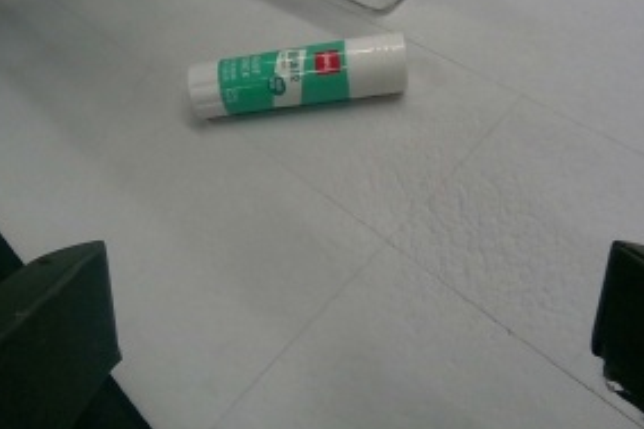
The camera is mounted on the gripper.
### how wide would u say the glossy plastic glue stick is
0.024 m

